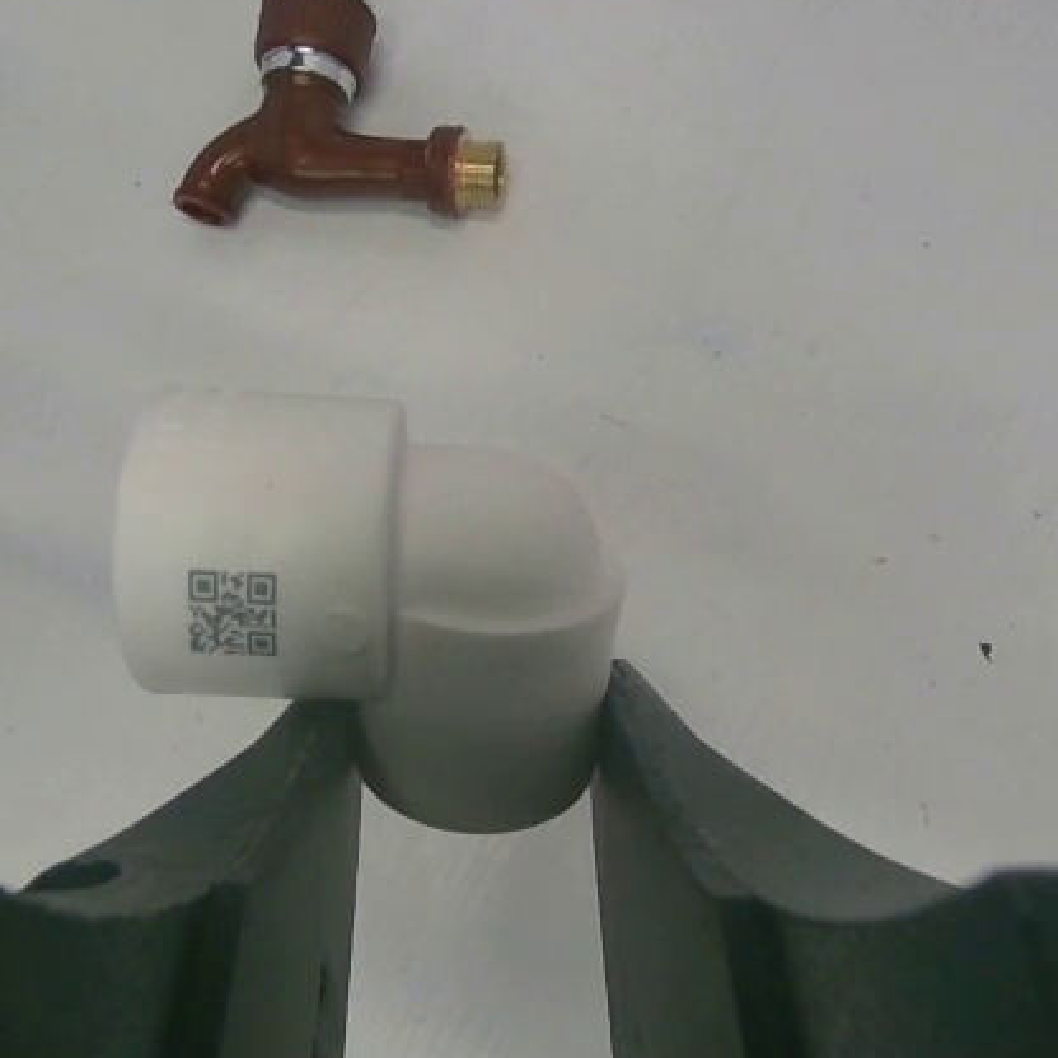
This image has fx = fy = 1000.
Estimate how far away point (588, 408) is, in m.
0.300
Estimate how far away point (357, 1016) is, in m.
0.263
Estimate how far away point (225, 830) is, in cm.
8.5
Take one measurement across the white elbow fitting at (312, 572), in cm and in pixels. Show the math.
True size ≈ 6.3 cm
Edges: (117, 490), (602, 694)
Apparent size = √((602 − 117)² + (694 − 490)²) = 526 px
